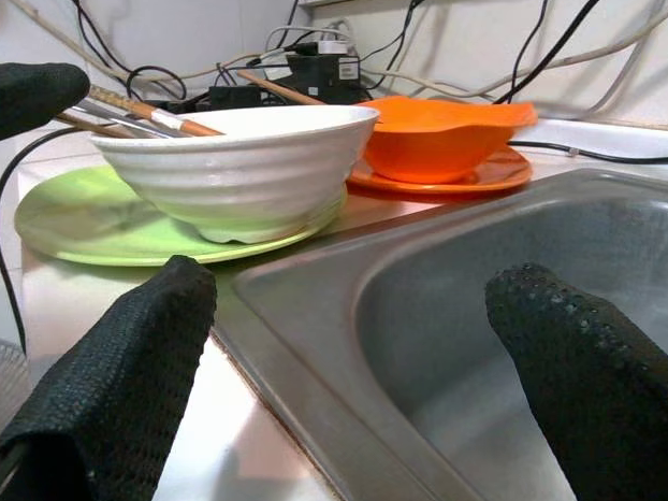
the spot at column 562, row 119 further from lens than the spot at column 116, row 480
yes

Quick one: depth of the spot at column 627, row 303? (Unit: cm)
Approximately 38.7 cm.

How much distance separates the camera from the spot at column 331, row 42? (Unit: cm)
That's 72.3 cm.

